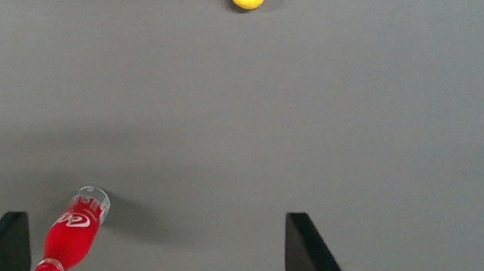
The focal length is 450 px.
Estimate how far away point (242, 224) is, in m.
0.61
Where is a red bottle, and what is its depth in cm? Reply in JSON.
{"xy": [69, 238], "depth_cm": 49.0}
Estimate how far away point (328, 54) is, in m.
0.57
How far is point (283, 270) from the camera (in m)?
0.65
